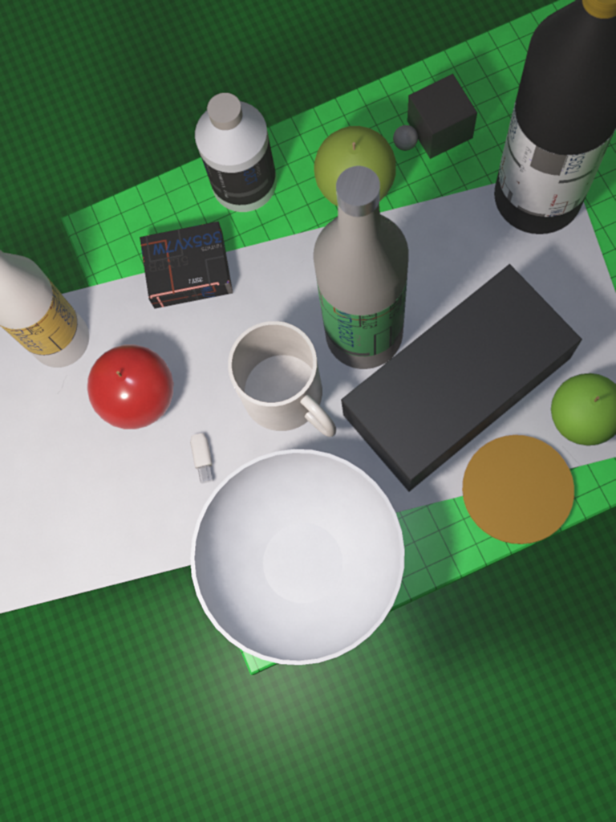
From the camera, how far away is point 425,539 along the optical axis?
905 millimetres

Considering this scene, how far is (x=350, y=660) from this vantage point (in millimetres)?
1538

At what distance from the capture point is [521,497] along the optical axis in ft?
2.96

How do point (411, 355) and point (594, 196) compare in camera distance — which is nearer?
point (411, 355)

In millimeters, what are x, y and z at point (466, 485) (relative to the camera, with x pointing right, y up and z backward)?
(147, -69, -910)

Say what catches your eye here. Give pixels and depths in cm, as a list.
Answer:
- bottle (362, 274): 74.9 cm

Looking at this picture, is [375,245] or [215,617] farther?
[215,617]

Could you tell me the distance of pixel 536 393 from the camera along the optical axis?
931 millimetres

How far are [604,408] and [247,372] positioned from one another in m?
0.33

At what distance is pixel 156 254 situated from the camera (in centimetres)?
96.6

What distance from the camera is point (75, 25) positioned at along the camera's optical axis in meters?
1.87

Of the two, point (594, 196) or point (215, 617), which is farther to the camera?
point (594, 196)

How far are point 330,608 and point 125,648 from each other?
775 mm

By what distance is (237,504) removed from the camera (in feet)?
2.92

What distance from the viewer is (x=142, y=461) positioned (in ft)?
3.09

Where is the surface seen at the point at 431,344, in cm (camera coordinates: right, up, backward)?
(11.1, 6.0, -88.9)

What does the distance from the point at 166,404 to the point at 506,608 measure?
2.730ft

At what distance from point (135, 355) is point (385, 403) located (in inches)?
9.14
